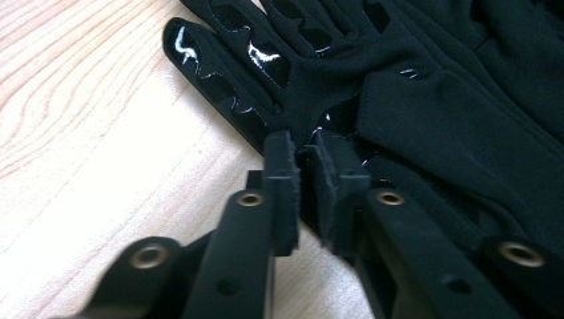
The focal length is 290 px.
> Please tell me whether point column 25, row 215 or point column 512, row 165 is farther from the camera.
point column 512, row 165
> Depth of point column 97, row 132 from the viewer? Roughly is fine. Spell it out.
eleven centimetres
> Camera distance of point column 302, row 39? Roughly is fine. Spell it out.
thirteen centimetres
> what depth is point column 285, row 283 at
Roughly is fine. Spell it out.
ten centimetres
